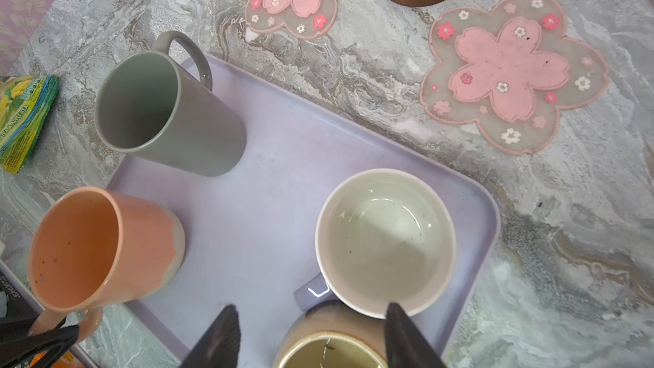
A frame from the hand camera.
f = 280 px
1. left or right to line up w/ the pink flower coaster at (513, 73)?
Right
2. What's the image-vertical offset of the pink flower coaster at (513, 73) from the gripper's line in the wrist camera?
3.4cm up
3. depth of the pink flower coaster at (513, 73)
26.7cm
